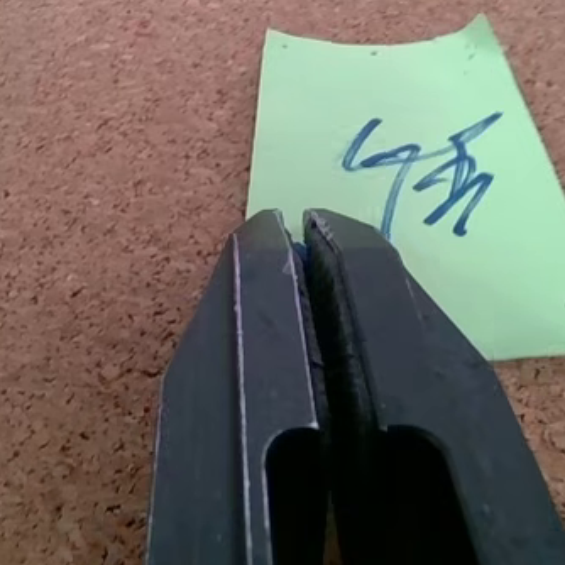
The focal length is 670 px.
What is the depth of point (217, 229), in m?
0.119
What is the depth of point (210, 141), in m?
0.135
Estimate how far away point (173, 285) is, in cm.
11.2
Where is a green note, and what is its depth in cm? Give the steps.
Position in the image: (481, 224)
Opposite edges: (247, 206), (559, 183)
Size in pixels = √((559 - 247)² + (206 - 183)²) = 313 px
True size ≈ 5.6 cm
Distance from the camera = focal length × true size / size in pixels = 670 × 5.6 / 313 = 12.0 cm
